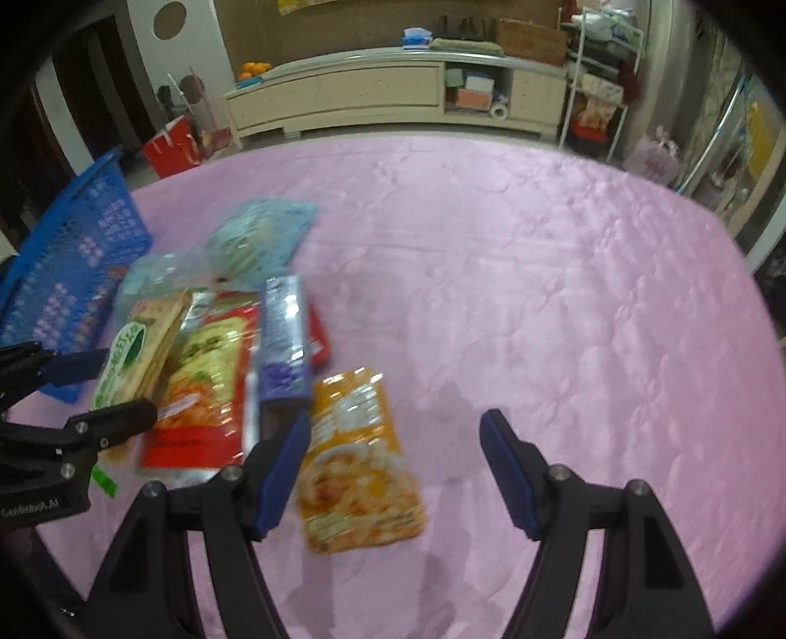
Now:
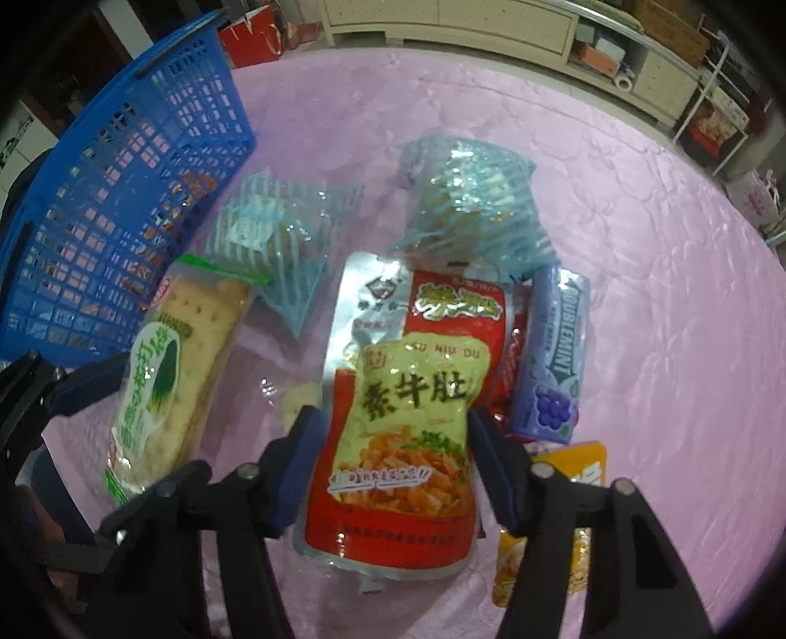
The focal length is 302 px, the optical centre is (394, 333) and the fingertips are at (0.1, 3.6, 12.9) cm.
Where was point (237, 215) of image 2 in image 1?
[127, 282]
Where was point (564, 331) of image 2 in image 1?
[276, 318]
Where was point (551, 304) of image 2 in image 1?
[267, 303]
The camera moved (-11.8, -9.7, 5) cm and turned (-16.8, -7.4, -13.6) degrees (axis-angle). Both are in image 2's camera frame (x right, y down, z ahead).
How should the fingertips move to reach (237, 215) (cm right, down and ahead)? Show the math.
Same point in image 1: (127, 282)
Lens distortion: too large to triangulate
Depth ≈ 12.6 cm
Right of the camera ≈ -7.8 cm
Down from the camera ≈ -5.8 cm
Offset = (right, down, depth) - fingertips = (-7.8, -5.8, 12.6) - (0.1, 3.6, 12.9) = (-7.9, -9.4, -0.3) cm
If I closed now, would that point be between the fingertips? no
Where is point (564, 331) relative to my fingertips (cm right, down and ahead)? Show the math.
Same point in image 1: (276, 318)
Lens distortion: too large to triangulate
Depth ≈ 11.2 cm
Right of the camera ≈ 7.2 cm
Down from the camera ≈ -0.1 cm
Offset = (right, down, depth) - fingertips = (7.2, -0.1, 11.2) - (0.1, 3.6, 12.9) = (7.1, -3.7, -1.7) cm
If I closed now, would that point be between the fingertips? no
